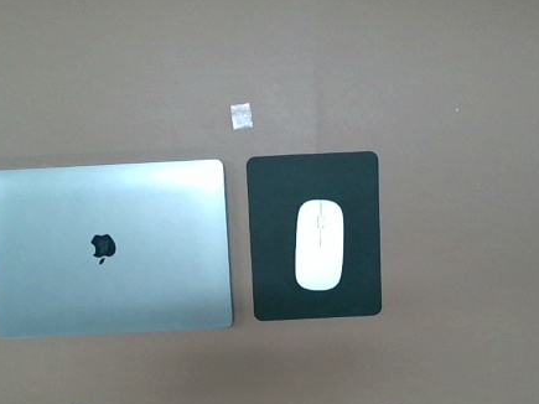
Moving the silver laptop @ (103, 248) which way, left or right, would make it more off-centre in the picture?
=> Left.
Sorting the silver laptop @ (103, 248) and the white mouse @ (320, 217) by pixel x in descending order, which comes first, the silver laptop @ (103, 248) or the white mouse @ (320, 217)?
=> The white mouse.
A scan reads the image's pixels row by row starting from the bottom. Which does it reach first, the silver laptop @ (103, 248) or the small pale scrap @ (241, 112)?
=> The silver laptop.
